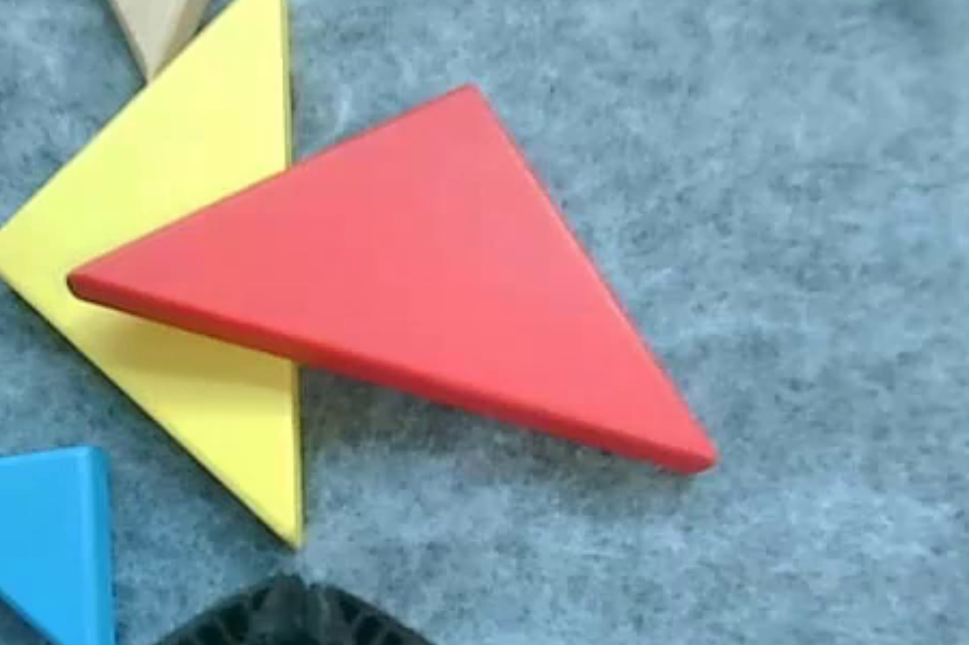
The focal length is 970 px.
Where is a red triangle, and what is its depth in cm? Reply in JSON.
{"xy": [408, 259], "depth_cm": 13.5}
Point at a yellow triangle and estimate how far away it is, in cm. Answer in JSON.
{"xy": [201, 134], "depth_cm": 15.0}
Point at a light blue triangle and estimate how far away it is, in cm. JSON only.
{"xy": [24, 518], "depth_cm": 13.8}
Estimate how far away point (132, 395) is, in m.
0.142
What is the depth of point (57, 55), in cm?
16.5
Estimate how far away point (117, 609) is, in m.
0.143
